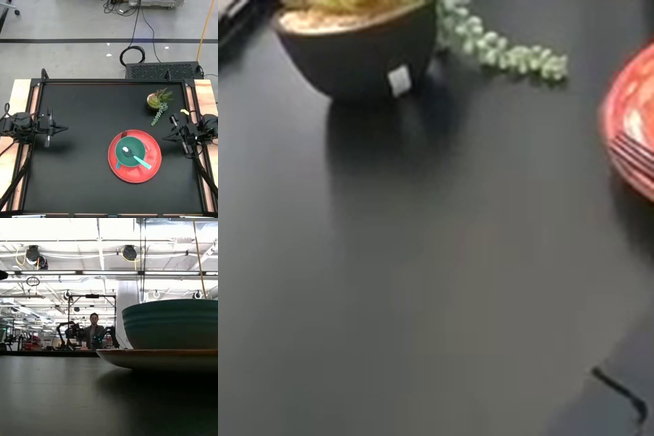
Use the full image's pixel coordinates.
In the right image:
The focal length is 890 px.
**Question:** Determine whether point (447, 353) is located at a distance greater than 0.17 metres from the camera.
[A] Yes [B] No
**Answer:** A

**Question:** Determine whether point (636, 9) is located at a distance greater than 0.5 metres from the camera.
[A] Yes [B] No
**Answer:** A

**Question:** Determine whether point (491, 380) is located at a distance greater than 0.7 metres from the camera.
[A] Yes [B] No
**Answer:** B

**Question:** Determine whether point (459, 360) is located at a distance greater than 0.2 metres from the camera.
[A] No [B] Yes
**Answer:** B

